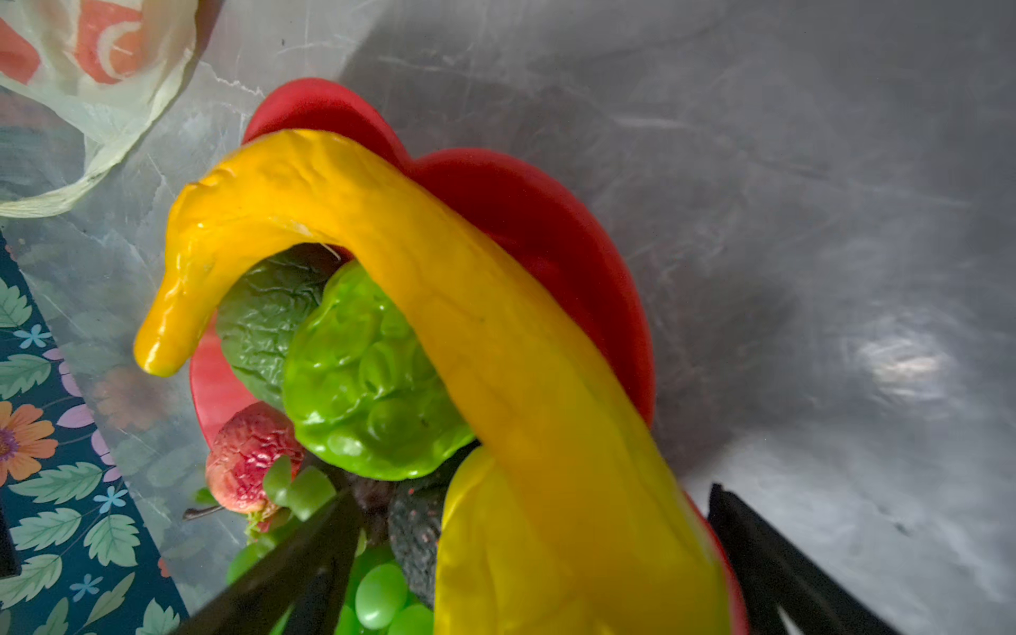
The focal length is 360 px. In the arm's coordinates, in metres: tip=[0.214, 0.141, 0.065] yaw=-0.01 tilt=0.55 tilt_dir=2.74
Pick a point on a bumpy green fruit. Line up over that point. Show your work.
Bumpy green fruit: pixel (368, 385)
Where the gripper would land: (524, 511)
Offset right in the picture ≈ -0.037 m
Offset up in the picture ≈ 0.032 m
Picture right, in the arm's axes = (cos(yaw), sin(yaw)) = (cos(-0.01), sin(-0.01)) = (1.000, -0.010)
Picture up, in the arm's axes = (-sin(yaw), cos(yaw)) = (0.010, 1.000)
Move = offset right × picture right + offset up × picture up = -0.037 × (1.000, -0.010) + 0.032 × (0.010, 1.000) = (-0.037, 0.032) m
Goal = tip + move = (0.214, 0.141) + (-0.037, 0.032) = (0.177, 0.173) m
Distance to move = √((-0.037)² + 0.032²) = 0.049 m
Already lined up (within 0.02 m)? 0.049 ≥ 0.02, so no
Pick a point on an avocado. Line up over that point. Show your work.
Avocado: pixel (263, 314)
Where the gripper would land: (524, 511)
Offset right in the picture ≈ -0.098 m
Offset up in the picture ≈ 0.039 m
Picture right, in the arm's axes = (cos(yaw), sin(yaw)) = (cos(-0.01), sin(-0.01)) = (1.000, -0.010)
Picture up, in the arm's axes = (-sin(yaw), cos(yaw)) = (0.010, 1.000)
Move = offset right × picture right + offset up × picture up = -0.098 × (1.000, -0.010) + 0.039 × (0.010, 1.000) = (-0.098, 0.040) m
Goal = tip + move = (0.214, 0.141) + (-0.098, 0.040) = (0.116, 0.181) m
Distance to move = √((-0.098)² + 0.040²) = 0.106 m
Already lined up (within 0.02 m)? 0.106 ≥ 0.02, so no
